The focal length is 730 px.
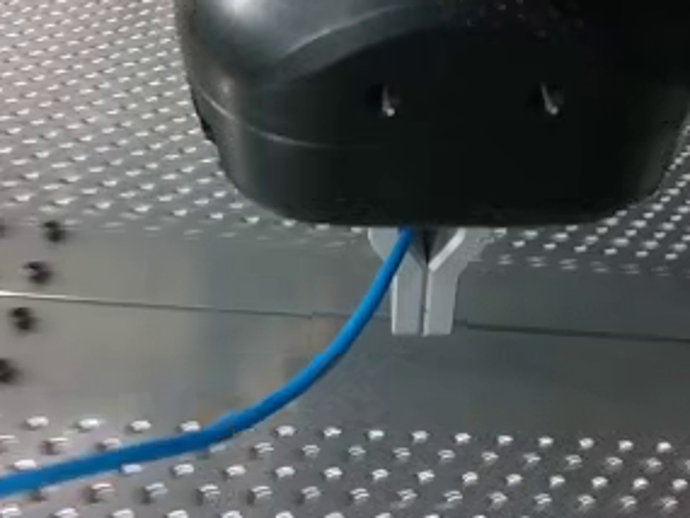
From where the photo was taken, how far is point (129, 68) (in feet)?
1.68

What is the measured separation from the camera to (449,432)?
12.93 inches

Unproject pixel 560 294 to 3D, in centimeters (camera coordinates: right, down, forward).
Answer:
(12.2, 2.0, 41.2)

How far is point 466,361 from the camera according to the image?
362 mm

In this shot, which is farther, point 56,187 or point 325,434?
point 56,187

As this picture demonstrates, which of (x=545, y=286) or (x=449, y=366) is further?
(x=545, y=286)

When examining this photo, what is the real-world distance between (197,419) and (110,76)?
0.928ft

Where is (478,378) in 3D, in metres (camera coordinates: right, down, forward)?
(0.065, 0.058, 0.355)

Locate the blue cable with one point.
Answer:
(328, 357)

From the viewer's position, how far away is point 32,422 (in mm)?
300

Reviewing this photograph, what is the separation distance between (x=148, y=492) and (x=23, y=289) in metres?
0.12

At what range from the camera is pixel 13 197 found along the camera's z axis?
1.305ft

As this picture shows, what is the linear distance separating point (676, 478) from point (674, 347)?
8.7cm

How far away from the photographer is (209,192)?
42.8 centimetres

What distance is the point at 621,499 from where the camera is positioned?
0.32 m

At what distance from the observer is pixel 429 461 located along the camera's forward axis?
12.43 inches

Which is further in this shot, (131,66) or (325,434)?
(131,66)

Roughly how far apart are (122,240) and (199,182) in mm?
66
